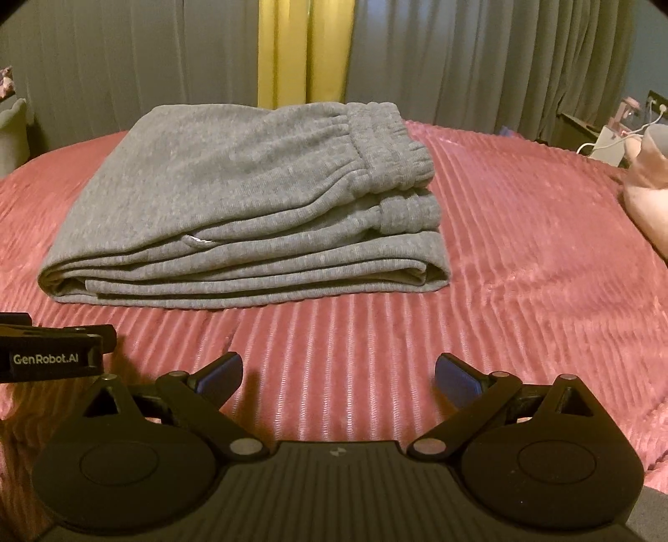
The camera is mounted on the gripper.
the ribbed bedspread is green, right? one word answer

Pink

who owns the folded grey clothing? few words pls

can't tell from the photo

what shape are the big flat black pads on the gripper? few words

round, like discs

What's the depth of the gathered elastic waistband @ (x=388, y=141) in this frame (m)? Format: JSON

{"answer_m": 0.207}

